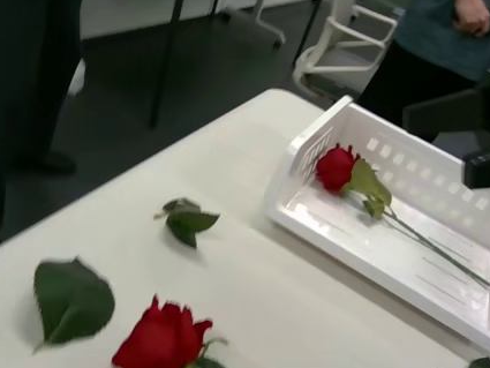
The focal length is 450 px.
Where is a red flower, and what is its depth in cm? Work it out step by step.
Pixel: (334, 170)
Opposite edges: (323, 185), (352, 149)
Size in the image = sqrt((352 - 323)^2 + (185 - 149)^2) = 46 px
True size ≈ 7.3 cm
Distance from the camera = focal length * true size / size in the image = 450 * 7.3 / 46 = 71.4 cm
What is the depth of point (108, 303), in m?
0.458
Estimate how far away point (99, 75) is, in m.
2.338
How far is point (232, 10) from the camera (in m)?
3.525
